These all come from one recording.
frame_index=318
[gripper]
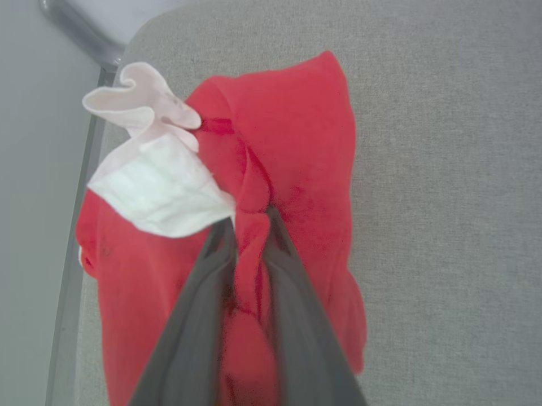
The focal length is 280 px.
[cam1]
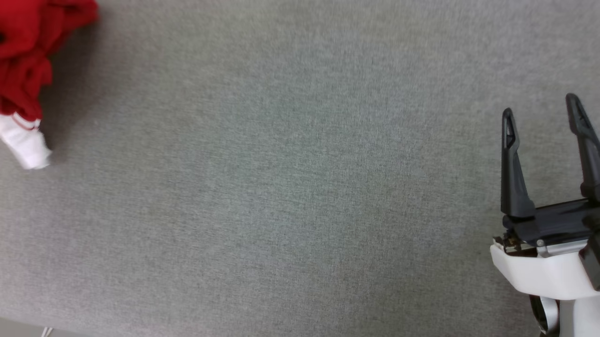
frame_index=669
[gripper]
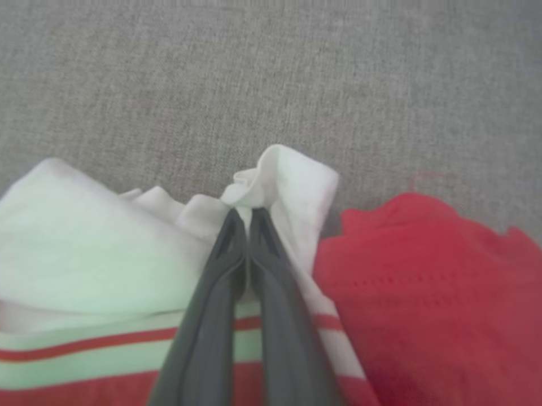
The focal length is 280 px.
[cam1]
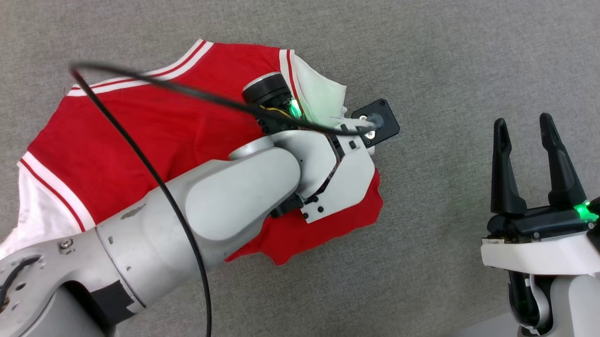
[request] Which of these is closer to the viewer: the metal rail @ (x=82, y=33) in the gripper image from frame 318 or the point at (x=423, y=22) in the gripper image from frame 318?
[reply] The point at (x=423, y=22) in the gripper image from frame 318.
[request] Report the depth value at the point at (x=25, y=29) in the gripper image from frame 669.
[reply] 0.115 m.
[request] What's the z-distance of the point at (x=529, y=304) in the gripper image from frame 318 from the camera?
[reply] 0.197 m.
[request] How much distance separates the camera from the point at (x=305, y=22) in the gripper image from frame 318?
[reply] 0.257 m.
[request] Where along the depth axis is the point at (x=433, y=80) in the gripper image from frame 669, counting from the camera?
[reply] 0.111 m.
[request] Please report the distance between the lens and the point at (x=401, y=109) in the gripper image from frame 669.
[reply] 0.108 m.
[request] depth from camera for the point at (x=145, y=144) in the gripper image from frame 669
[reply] 0.103 m.
